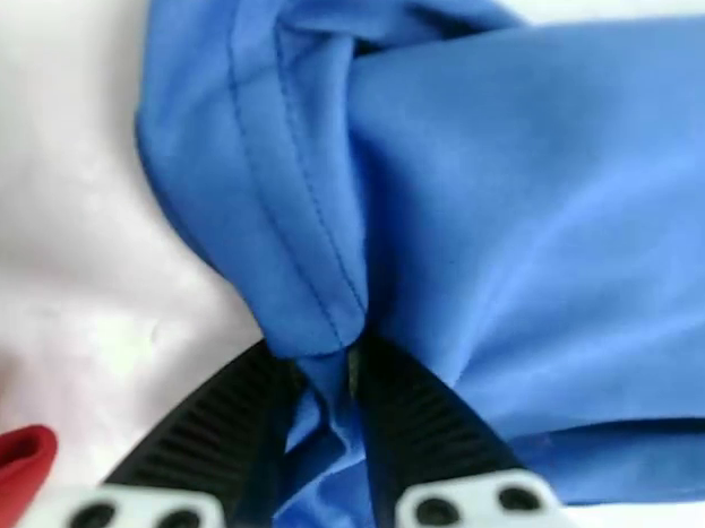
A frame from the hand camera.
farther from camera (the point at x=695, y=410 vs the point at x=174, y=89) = The point at x=695, y=410.
